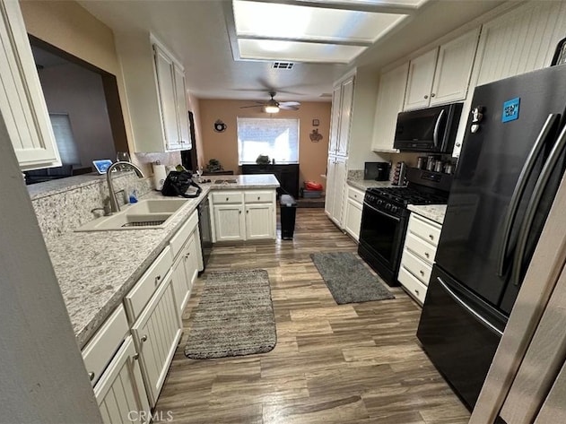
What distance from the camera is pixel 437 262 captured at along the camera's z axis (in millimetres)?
1511

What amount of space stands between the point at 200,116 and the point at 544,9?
5.58 metres

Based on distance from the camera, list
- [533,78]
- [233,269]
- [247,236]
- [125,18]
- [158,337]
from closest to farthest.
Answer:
[533,78] → [158,337] → [125,18] → [233,269] → [247,236]

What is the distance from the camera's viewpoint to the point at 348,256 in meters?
3.00

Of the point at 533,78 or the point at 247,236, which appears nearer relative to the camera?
the point at 533,78

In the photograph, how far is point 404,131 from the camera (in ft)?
8.30

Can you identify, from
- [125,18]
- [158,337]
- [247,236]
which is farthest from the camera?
[247,236]

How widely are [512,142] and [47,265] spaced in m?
1.64

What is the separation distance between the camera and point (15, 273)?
354 mm

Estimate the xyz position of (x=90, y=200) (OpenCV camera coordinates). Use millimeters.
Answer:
(-1337, -81, 1589)

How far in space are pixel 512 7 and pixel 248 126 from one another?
16.4 ft

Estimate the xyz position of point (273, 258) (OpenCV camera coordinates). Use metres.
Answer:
(-0.13, 0.60, 2.97)

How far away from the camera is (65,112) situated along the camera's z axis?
3018mm

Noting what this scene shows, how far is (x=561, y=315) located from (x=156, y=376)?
1631mm

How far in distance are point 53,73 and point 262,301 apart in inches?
153

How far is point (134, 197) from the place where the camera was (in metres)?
2.07

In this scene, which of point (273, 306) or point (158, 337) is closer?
point (158, 337)

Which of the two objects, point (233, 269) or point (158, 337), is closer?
point (158, 337)

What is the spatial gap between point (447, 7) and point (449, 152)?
108cm

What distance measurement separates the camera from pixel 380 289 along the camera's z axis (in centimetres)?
234

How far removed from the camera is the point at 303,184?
6198 millimetres

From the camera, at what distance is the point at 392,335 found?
1811 millimetres

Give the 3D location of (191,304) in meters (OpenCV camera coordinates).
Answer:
(-0.84, 0.85, 2.12)
